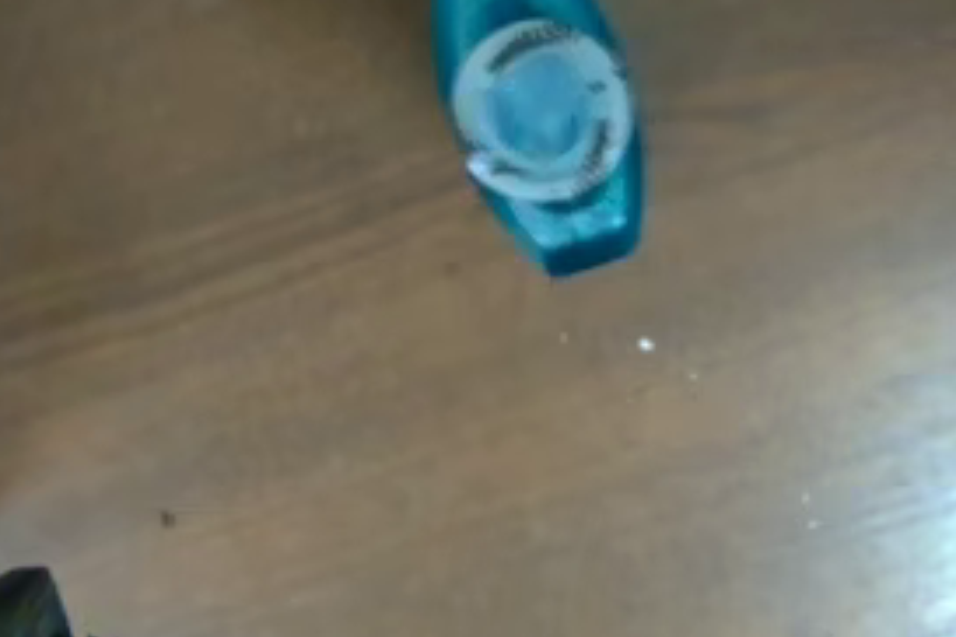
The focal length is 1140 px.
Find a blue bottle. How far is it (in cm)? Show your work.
Pixel: (537, 92)
Opposite edges: (458, 131), (625, 69)
Span in the image = sqrt((625 - 458)**2 + (131 - 69)**2) = 178 px
Physical span ~ 3.1 cm
Depth = focal length * physical span / span in the image = 1140 * 3.1 / 178 = 19.9 cm
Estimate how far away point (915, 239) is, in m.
0.381
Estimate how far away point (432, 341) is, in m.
0.377
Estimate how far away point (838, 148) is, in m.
0.376
